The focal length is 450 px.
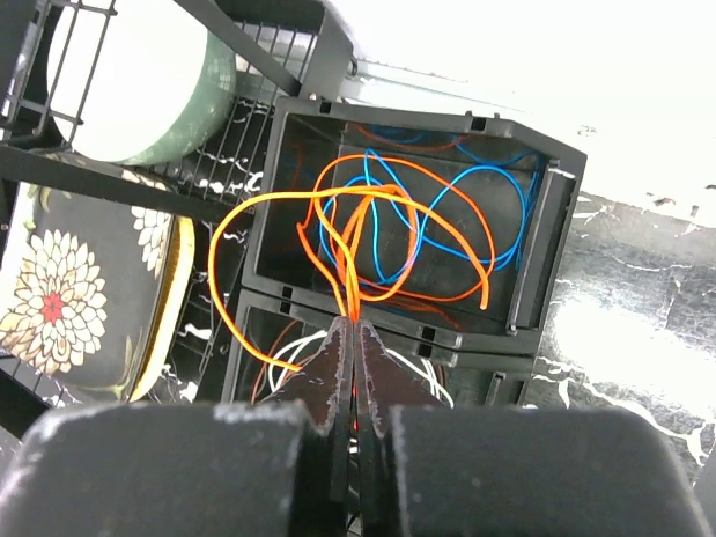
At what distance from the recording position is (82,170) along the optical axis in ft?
0.63

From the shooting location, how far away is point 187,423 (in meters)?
0.03

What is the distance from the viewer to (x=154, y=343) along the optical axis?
364 mm

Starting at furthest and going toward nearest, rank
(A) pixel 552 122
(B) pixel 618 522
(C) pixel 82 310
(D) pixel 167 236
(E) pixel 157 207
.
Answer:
1. (C) pixel 82 310
2. (D) pixel 167 236
3. (A) pixel 552 122
4. (E) pixel 157 207
5. (B) pixel 618 522

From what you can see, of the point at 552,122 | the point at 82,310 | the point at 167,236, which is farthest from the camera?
the point at 82,310

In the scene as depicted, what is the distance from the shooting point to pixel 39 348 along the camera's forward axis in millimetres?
412

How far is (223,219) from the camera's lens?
285 mm

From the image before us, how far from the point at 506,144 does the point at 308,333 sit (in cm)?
19.4

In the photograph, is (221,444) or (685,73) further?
(685,73)

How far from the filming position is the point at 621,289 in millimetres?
275

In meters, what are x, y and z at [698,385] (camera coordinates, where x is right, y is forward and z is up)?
(0.198, 0.261, -0.069)

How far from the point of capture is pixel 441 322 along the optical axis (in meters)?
0.27

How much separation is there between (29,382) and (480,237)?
0.47 meters

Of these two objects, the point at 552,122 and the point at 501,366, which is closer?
the point at 501,366

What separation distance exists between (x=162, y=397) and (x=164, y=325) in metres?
0.10

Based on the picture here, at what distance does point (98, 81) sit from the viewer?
1.075 feet

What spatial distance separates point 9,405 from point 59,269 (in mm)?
139

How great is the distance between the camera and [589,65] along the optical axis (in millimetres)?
267

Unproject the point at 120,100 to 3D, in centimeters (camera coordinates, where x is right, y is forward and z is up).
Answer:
(-16.9, 32.0, 12.0)

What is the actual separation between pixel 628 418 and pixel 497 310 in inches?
10.85

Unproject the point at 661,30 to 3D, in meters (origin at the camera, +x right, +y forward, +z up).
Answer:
(0.144, 0.213, 0.113)

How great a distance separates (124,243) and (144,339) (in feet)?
0.29

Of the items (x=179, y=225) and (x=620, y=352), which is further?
(x=179, y=225)
